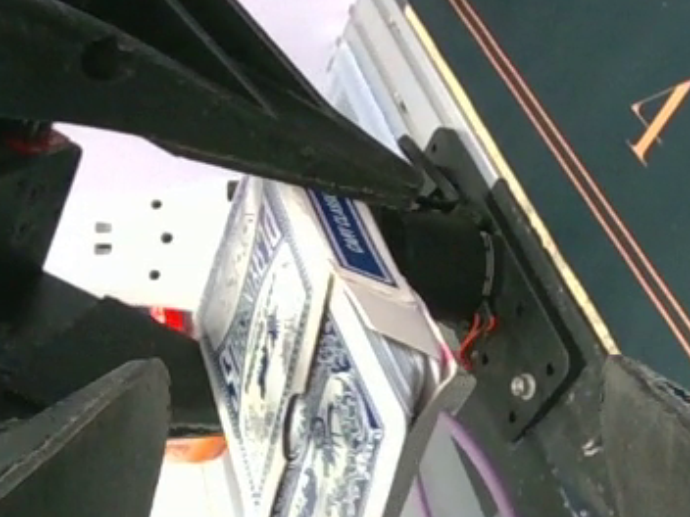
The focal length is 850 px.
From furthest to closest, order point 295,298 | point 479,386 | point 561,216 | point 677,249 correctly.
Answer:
1. point 479,386
2. point 561,216
3. point 677,249
4. point 295,298

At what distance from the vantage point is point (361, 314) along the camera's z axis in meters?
0.14

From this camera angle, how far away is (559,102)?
450 mm

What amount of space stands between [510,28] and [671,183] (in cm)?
16.7

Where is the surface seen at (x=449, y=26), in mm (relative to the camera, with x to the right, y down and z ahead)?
(69, -153, 560)

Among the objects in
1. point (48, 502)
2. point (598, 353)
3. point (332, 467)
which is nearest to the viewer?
point (48, 502)

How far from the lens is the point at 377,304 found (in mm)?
142

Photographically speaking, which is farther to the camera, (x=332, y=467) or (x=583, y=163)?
(x=583, y=163)

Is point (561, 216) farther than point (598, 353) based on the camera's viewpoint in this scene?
Yes

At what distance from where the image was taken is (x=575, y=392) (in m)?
0.42

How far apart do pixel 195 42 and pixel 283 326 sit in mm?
62

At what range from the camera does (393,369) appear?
0.427 feet

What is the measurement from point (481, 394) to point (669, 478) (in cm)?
37.7

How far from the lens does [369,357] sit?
0.13 m

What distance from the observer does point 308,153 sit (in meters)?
0.17

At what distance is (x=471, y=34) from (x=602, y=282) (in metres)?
0.20

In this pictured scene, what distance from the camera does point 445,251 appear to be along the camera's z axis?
0.46 m

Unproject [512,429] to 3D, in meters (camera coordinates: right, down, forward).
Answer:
(0.090, 0.092, 0.450)

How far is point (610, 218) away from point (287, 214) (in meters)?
0.27

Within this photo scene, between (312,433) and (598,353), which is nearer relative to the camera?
(312,433)

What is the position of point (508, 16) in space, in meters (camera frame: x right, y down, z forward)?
(0.096, -0.142, 0.498)

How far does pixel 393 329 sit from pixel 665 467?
0.05 meters

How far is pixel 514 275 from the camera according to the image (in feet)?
1.51
